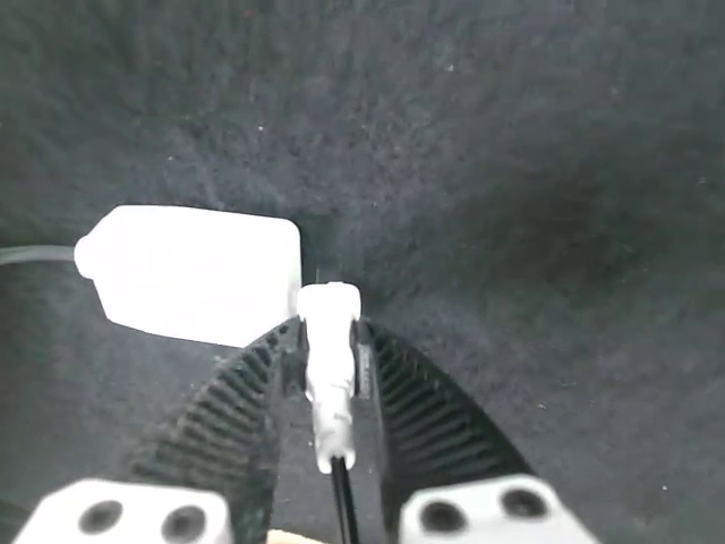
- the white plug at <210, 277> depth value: 11.9 cm.
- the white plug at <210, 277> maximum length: 5.5 cm.
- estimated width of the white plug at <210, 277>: 3.3 cm.
